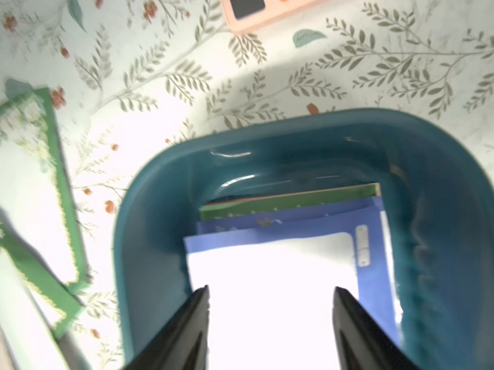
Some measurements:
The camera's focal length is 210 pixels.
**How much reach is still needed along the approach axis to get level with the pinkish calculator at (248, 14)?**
10.9 cm

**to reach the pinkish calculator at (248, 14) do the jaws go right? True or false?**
false

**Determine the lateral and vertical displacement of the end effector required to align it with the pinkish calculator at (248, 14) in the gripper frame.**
left: 1.8 cm / up: 11.9 cm

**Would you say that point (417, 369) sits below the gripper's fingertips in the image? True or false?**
true

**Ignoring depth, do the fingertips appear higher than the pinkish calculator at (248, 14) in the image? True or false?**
false

